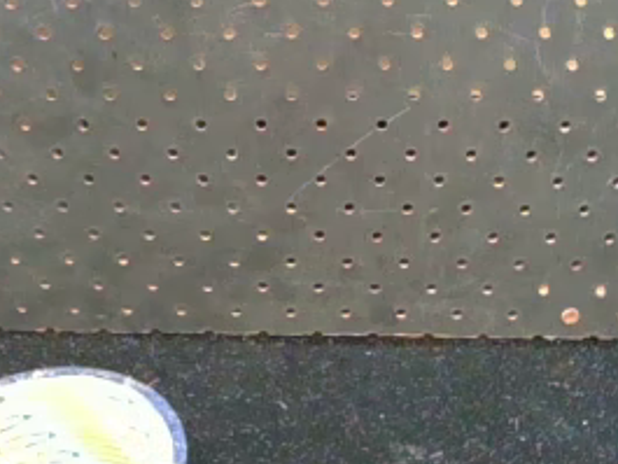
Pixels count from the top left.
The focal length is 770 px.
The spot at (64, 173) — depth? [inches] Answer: 13.1 inches
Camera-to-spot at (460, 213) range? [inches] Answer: 13.4 inches
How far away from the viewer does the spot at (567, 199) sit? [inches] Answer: 13.3 inches
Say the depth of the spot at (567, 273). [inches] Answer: 13.8 inches
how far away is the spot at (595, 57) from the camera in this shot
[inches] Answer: 12.3 inches
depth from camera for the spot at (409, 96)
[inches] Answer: 12.6 inches
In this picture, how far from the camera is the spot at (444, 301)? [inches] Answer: 14.0 inches
